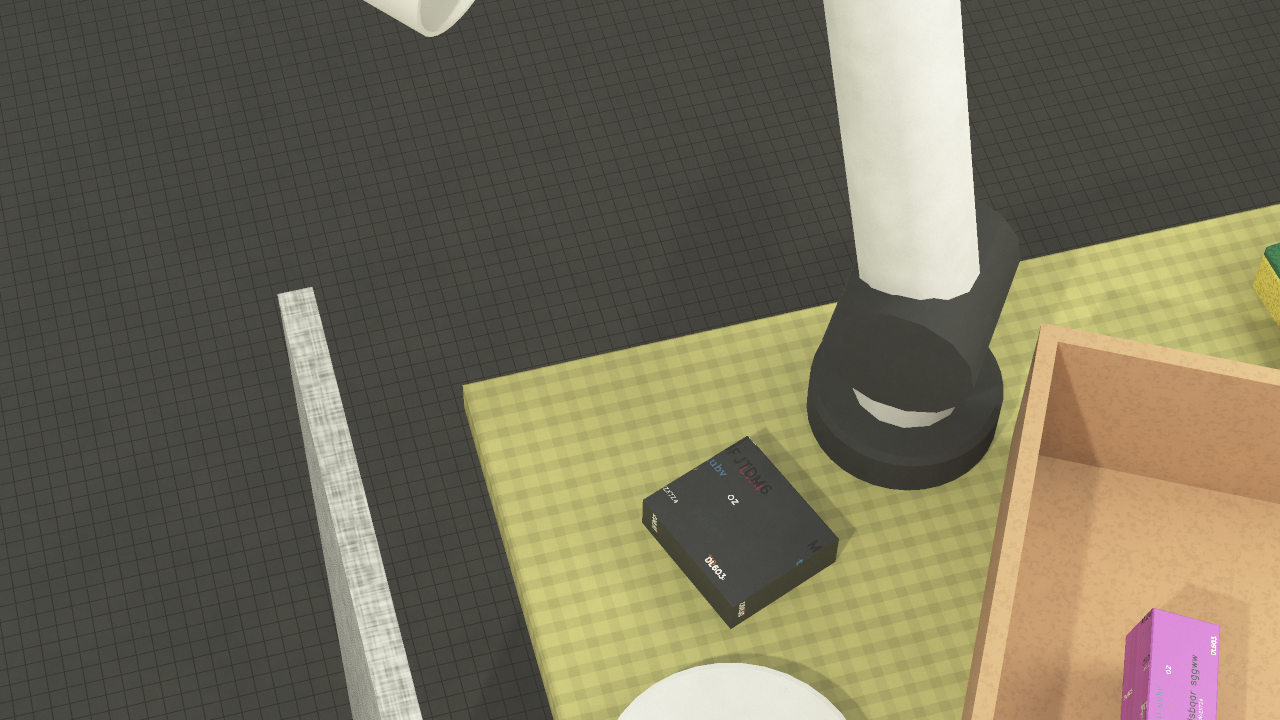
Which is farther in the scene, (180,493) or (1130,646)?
(180,493)

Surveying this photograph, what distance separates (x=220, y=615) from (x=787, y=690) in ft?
3.471

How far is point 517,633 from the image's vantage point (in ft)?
7.654

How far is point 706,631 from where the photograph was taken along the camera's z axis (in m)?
1.435

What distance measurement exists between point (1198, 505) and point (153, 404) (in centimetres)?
127.2

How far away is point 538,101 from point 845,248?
37.2cm

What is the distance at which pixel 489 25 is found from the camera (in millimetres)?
2749

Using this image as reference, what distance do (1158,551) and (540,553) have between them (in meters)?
0.359

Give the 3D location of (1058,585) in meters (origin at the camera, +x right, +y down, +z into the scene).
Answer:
(0.241, 0.130, 1.452)

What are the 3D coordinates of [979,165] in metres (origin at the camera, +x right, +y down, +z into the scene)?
(0.357, -0.204, 2.651)

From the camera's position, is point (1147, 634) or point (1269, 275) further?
point (1269, 275)

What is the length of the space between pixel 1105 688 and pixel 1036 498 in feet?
0.416

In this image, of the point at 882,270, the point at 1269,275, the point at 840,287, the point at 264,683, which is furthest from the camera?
the point at 840,287

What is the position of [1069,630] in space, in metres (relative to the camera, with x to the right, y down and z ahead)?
(0.244, 0.154, 1.436)

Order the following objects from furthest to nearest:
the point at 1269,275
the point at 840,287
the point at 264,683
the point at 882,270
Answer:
the point at 840,287, the point at 264,683, the point at 1269,275, the point at 882,270

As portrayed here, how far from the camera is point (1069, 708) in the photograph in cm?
140.8

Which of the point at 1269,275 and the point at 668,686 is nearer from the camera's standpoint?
the point at 668,686

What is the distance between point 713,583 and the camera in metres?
1.421

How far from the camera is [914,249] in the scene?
1.336 m

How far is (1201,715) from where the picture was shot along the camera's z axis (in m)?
1.344

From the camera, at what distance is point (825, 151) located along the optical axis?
8.721 ft

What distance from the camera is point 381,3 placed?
1.314 metres
